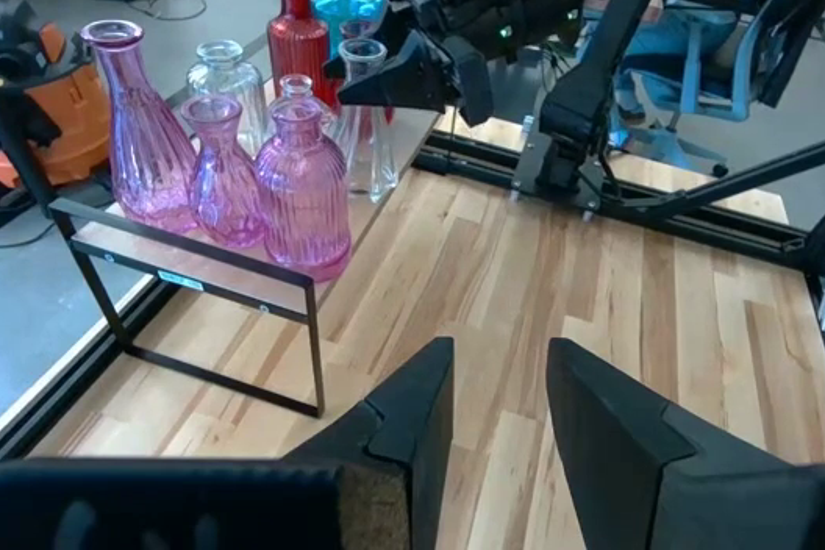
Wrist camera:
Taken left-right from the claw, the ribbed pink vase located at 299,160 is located 0.116 metres to the left.
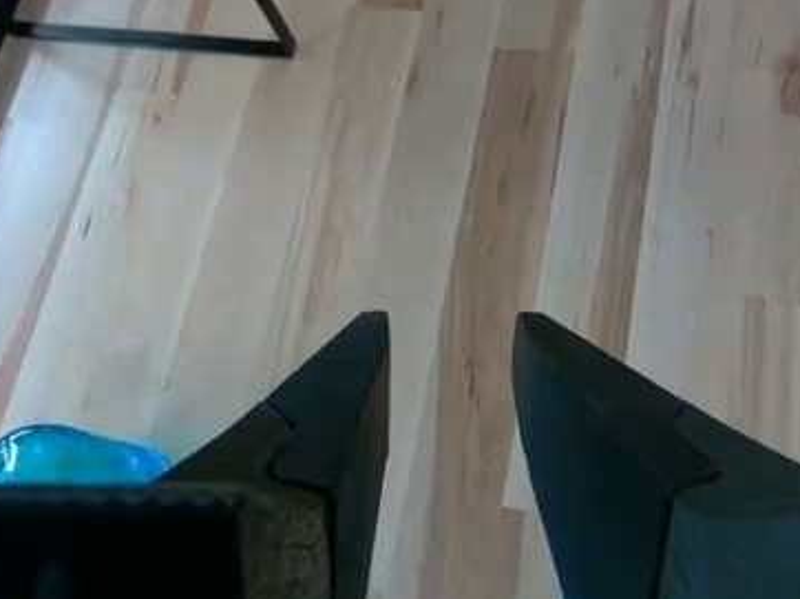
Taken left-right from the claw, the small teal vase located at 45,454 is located 0.150 metres to the left.
